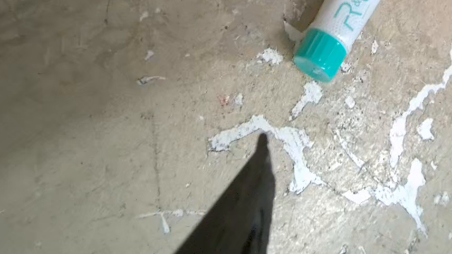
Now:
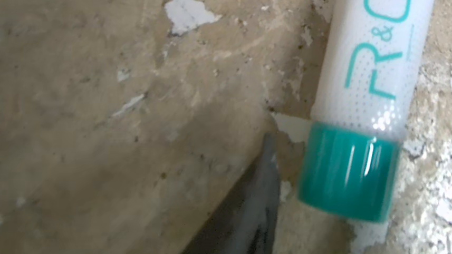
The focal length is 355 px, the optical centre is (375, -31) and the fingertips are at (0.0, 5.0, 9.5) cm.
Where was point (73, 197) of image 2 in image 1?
[182, 19]
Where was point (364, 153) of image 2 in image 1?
[333, 47]
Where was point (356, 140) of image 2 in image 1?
[332, 41]
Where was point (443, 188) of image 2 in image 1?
[352, 91]
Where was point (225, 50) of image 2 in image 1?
out of view
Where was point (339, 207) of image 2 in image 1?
[311, 70]
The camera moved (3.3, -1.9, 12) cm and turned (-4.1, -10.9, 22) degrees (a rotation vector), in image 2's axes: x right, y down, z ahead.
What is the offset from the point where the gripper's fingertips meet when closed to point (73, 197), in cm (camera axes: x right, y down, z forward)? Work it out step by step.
In image 1: (182, 19)
Lens distortion: small
Without the rotation = (182, 19) rotated by (4.1, 10.9, -22) degrees = (287, 42)
Shift in x = 287 - 73 = 214 px
Pixels from centre = 287 - 375 = -88 px
Depth = (focal length × move right - pixels from centre × move ahead) / shift = (355 × 3.3 - (-88) × 12) / 214 = (1171.5 - (-1056)) / 214 = 2227.5 / 214 = 10.4 cm
Right of the camera ≈ -8.9 cm
Down from the camera ≈ 6.3 cm
From the fingertips = (right, down, depth) - fingertips = (-8.9, 6.3, 10.4) - (0.0, 5.0, 9.5) = (-8.9, 1.3, 0.9) cm
Between the fingers? no
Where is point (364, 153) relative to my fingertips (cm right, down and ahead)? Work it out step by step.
In image 1: (333, 47)
Lens distortion: small
Without the rotation = (333, 47) rotated by (4.1, 10.9, -22) degrees = (426, 19)
Shift in y = 19 - 153 = -134 px
Pixels from centre = 19 - (-31) = 50 px
Depth = (focal length × move down - pixels from centre × move ahead) / shift = (355 × (-1.9) - 50 × 12) / (-134) = (-674.5 - 600) / (-134) = -1274.5 / (-134) = 9.5 cm
Right of the camera ≈ -0.3 cm
Down from the camera ≈ 4.6 cm
From the fingertips = (right, down, depth) - fingertips = (-0.3, 4.6, 9.5) - (0.0, 5.0, 9.5) = (-0.3, -0.4, 0.0) cm
Between the fingers? yes
